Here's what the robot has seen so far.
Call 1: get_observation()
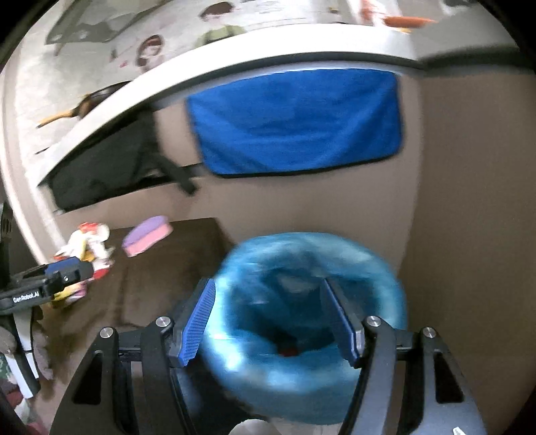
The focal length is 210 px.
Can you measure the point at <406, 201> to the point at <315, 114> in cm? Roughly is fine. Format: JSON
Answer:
{"estimate_cm": 24}
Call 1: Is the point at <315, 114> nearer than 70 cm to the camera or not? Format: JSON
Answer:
{"estimate": true}
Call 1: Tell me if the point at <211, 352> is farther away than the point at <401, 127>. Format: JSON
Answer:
{"estimate": false}
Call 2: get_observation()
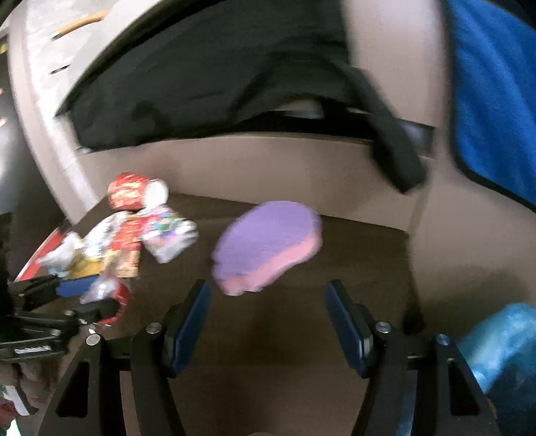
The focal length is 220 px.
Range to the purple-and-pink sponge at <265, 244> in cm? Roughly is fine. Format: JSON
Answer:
{"estimate_cm": 20}
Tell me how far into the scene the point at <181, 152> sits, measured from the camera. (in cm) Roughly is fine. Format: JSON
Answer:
{"estimate_cm": 29}
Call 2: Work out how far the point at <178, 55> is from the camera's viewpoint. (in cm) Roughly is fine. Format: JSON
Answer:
{"estimate_cm": 18}
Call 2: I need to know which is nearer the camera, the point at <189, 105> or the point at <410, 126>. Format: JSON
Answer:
{"estimate": "point at <410, 126>"}
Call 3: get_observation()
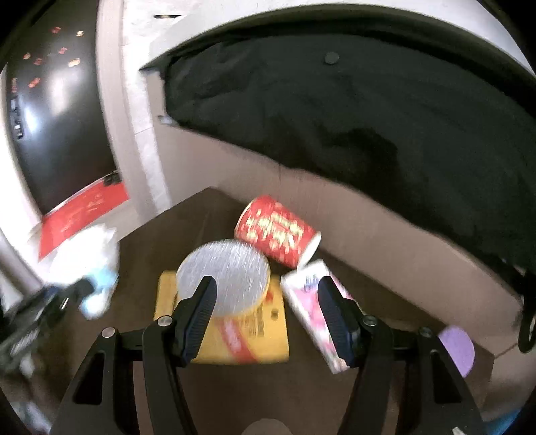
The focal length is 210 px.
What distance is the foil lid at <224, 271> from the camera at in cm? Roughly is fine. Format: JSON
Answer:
{"estimate_cm": 23}
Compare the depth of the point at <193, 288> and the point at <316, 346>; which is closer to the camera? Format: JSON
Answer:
{"estimate": "point at <316, 346>"}
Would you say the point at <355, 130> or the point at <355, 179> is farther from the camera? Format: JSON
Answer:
{"estimate": "point at <355, 179>"}
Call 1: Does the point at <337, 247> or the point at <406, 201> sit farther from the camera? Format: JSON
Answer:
{"estimate": "point at <406, 201>"}
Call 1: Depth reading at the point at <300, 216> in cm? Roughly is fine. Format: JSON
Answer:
{"estimate_cm": 39}
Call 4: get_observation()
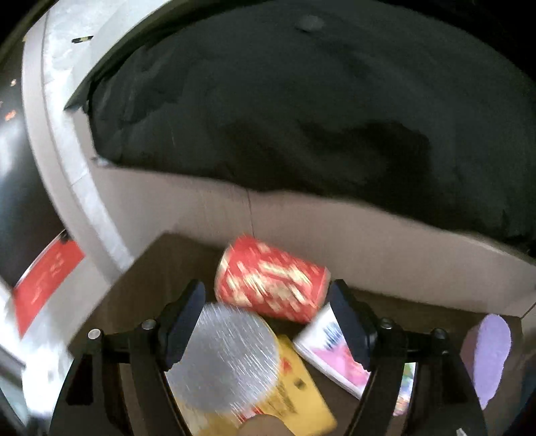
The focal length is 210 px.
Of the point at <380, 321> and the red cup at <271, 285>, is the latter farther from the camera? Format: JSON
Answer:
{"estimate": true}
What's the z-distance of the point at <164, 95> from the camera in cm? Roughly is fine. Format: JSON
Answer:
{"estimate_cm": 16}
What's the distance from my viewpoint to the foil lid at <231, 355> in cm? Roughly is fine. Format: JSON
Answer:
{"estimate_cm": 15}
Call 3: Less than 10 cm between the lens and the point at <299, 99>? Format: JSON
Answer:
{"estimate": false}
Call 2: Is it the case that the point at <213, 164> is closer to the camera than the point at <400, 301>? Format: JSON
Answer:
{"estimate": false}
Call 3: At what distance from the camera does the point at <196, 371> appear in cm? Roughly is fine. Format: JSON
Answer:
{"estimate_cm": 16}
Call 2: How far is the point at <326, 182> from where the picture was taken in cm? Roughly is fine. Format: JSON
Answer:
{"estimate_cm": 22}
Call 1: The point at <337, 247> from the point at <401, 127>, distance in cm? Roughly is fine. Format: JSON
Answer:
{"estimate_cm": 23}
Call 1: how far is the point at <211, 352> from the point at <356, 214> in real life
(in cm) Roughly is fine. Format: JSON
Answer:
{"estimate_cm": 33}
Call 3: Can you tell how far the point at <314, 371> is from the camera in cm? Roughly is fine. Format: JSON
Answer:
{"estimate_cm": 16}
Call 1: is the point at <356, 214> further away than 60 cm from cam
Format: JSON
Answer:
{"estimate": false}
